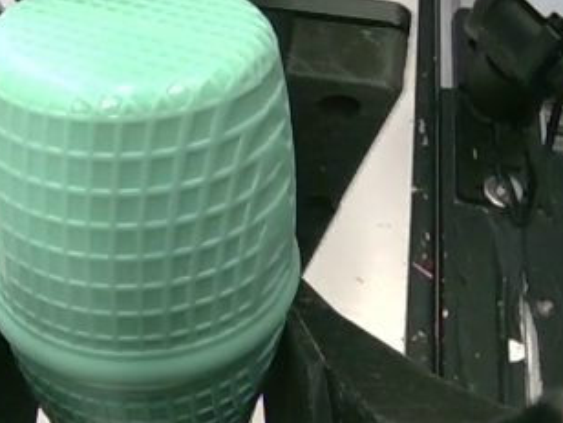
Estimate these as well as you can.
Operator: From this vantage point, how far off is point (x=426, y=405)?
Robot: approximately 0.08 metres
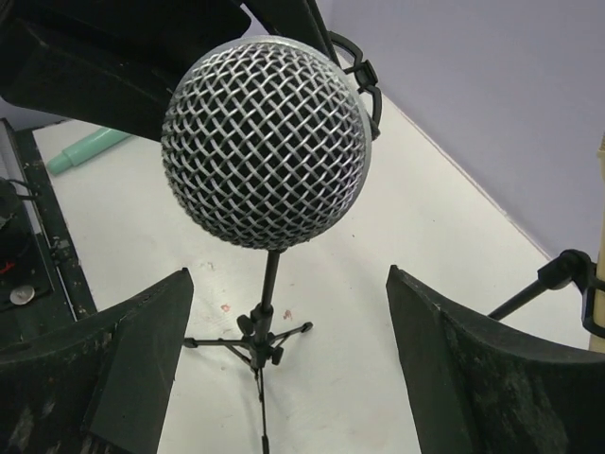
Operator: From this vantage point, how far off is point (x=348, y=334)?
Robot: approximately 0.55 metres
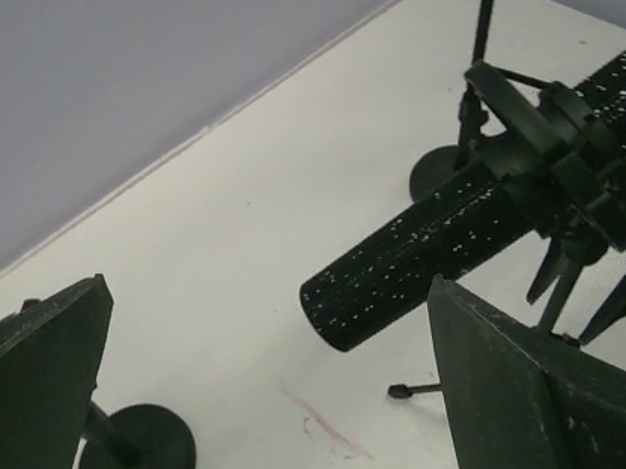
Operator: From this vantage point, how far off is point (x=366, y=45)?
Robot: approximately 0.89 metres
